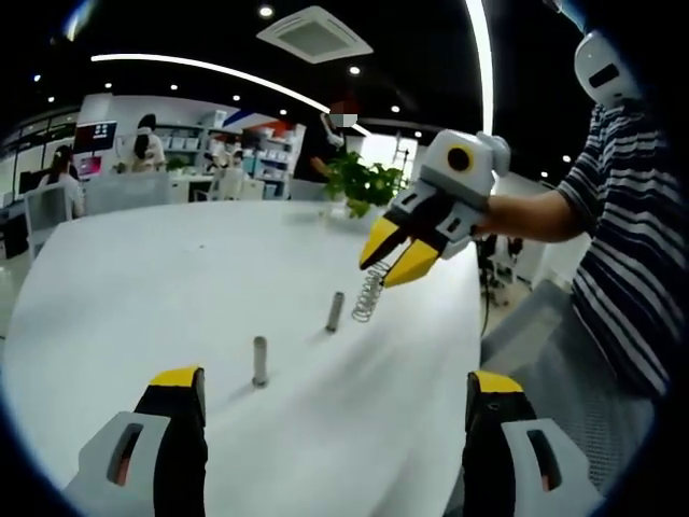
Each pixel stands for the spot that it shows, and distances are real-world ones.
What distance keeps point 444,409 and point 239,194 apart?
308.5cm

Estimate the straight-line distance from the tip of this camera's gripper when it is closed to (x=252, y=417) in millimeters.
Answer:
117

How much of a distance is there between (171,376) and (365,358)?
0.231 meters

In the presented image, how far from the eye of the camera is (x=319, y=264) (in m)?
0.523

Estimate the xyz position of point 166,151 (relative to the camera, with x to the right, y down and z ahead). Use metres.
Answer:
(-3.501, -2.332, 3.128)

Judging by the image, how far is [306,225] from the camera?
0.855 metres

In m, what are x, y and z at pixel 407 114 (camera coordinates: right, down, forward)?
(1.415, -3.227, 3.887)

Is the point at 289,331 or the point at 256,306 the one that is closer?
the point at 289,331

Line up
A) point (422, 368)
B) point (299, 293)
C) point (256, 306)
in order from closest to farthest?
point (422, 368) → point (256, 306) → point (299, 293)

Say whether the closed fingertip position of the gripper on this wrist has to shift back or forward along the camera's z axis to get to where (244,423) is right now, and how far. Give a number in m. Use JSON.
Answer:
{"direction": "forward", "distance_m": 0.033}

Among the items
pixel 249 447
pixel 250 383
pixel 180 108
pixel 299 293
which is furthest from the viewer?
pixel 180 108

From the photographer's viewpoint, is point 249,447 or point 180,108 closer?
point 249,447

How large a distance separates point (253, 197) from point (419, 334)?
10.561 feet

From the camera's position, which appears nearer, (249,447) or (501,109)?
(249,447)

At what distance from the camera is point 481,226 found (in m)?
0.238

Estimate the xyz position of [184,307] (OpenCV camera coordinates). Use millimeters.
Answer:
(-220, 57, 264)

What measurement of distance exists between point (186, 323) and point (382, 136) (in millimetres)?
5875

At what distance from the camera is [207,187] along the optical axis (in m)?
2.572

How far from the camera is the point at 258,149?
11.957 ft

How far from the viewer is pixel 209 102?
132.05 inches

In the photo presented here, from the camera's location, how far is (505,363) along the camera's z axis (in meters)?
0.276

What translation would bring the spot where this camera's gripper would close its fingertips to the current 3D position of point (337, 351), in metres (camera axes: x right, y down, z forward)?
(-0.007, 0.045, 0.153)

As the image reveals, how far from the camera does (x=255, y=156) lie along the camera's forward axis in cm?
365.0

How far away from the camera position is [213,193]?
2.399 meters

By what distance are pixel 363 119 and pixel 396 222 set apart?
5640 mm

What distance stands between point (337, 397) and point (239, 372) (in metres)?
0.104

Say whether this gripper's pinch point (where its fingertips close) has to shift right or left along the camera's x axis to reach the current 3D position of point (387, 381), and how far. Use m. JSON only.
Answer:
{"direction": "right", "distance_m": 0.050}
